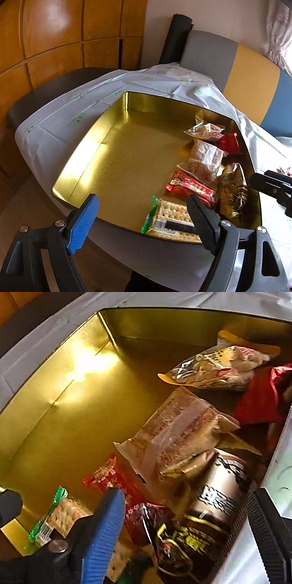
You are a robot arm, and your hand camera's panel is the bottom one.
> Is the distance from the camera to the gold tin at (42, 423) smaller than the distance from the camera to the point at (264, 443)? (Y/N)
N
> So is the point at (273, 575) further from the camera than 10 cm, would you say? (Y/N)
N
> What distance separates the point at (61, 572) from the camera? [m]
about 0.071 m
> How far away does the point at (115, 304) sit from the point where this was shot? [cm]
about 45.1 cm
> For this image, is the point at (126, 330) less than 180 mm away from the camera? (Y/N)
N
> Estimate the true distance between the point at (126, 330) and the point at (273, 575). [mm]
about 340 mm
